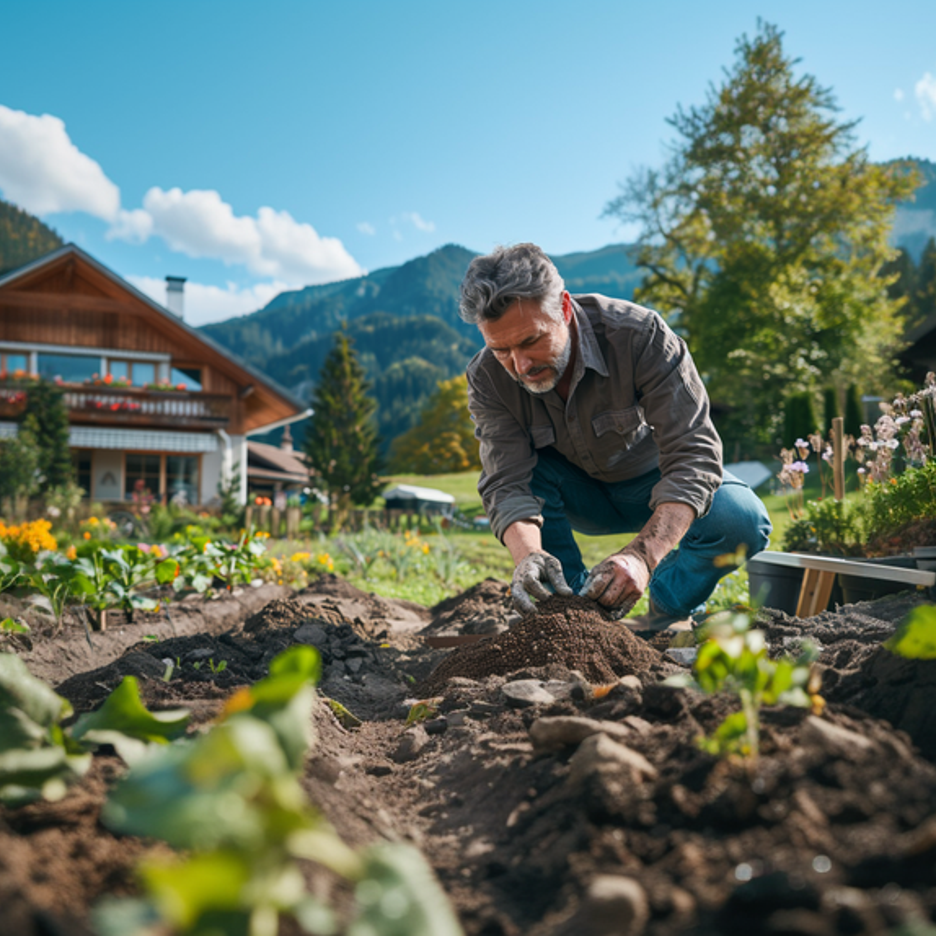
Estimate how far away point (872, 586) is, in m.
3.19
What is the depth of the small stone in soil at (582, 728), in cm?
136.3
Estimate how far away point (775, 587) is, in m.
3.60
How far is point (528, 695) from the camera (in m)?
1.82
